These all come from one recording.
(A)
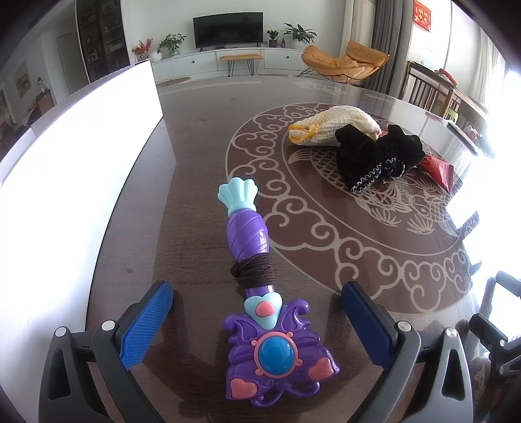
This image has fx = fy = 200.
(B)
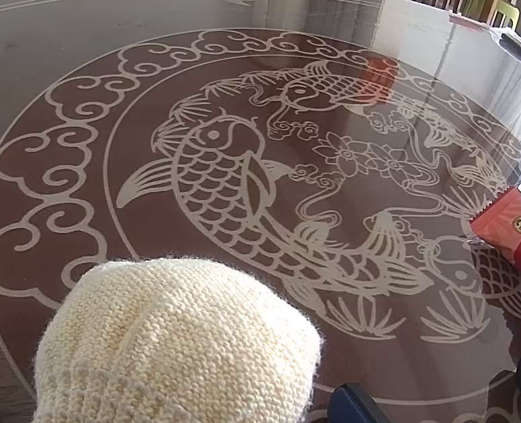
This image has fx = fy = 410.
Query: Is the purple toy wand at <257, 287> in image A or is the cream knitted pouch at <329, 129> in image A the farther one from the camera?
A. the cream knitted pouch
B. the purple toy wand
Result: A
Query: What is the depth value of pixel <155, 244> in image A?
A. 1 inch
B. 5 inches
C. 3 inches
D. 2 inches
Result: B
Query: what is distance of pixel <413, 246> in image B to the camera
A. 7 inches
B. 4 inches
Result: A
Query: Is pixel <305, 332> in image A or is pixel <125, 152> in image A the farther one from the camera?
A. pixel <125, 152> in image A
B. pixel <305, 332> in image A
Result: A
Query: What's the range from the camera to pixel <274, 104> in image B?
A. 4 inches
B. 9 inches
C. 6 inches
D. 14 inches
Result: B
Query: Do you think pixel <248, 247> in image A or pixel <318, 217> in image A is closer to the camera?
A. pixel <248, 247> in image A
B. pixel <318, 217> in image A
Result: A
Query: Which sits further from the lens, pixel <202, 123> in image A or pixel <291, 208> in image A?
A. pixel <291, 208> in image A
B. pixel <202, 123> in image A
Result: B
